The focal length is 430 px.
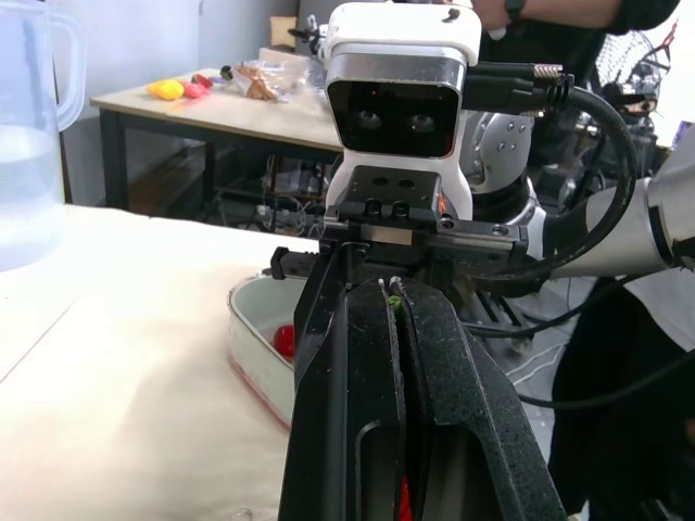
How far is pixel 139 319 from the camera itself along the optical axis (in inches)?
16.71

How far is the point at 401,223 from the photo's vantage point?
14.7 cm

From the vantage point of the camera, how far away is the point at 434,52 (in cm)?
12.2

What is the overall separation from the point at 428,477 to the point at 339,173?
12.8 cm

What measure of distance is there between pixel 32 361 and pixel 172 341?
11.1 centimetres

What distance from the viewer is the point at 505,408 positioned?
61mm

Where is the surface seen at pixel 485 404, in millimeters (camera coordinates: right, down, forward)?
(19, 20, 59)

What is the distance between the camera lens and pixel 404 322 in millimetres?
73

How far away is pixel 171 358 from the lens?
1.262 ft

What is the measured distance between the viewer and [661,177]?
10.86 inches

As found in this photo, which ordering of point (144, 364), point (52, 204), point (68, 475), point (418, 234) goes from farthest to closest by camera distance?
point (52, 204), point (144, 364), point (68, 475), point (418, 234)

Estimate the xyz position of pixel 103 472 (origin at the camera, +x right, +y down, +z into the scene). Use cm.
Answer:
(-16.5, 14.1, 28.4)

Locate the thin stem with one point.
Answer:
(395,295)

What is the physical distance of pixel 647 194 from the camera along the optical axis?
0.902 feet

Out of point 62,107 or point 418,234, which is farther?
point 62,107

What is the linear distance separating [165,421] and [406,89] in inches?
12.18

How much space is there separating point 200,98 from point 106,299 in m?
1.058

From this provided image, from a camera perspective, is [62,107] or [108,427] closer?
[108,427]
